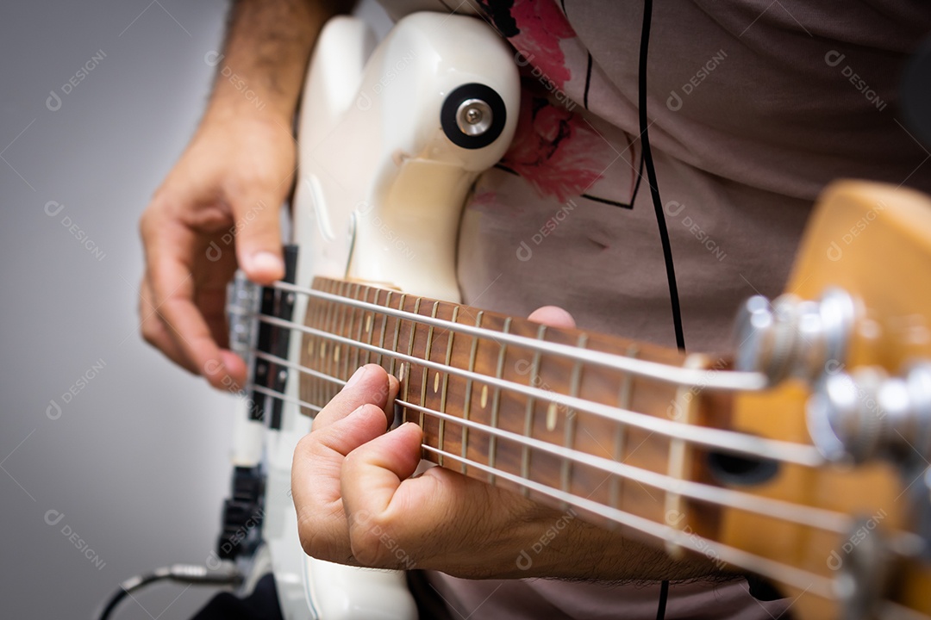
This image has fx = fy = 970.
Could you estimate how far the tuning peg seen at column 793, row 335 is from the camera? Close to 8.9 inches.
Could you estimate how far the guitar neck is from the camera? Close to 11.8 inches.
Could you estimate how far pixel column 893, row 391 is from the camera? Close to 8.4 inches.
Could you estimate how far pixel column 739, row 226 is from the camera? Close to 15.7 inches.
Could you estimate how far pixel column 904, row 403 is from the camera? Close to 8.3 inches.
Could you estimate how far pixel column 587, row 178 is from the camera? Close to 16.9 inches.
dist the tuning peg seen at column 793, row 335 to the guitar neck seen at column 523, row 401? Close to 3.8 inches.
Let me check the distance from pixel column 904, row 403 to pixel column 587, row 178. Around 9.2 inches, point to point.
